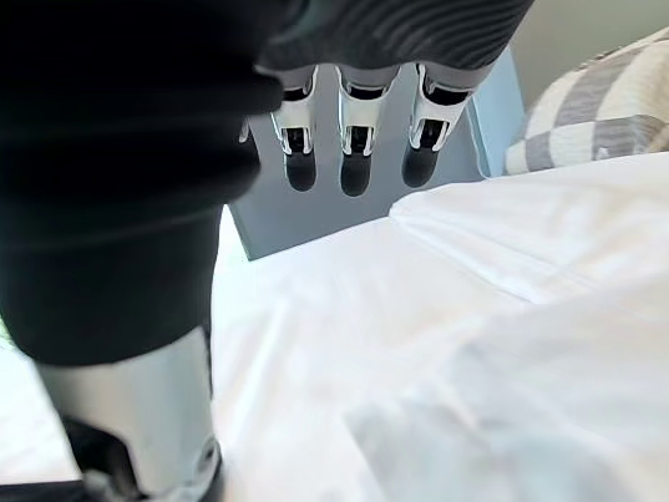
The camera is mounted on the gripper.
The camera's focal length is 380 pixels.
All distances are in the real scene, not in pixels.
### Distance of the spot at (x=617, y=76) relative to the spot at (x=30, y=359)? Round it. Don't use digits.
eighty-one centimetres

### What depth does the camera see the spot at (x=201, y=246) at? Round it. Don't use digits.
seven centimetres

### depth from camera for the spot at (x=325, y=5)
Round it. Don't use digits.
seven centimetres

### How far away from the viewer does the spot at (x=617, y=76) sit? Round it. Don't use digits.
sixty-two centimetres

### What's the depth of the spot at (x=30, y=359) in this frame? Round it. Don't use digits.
seven centimetres

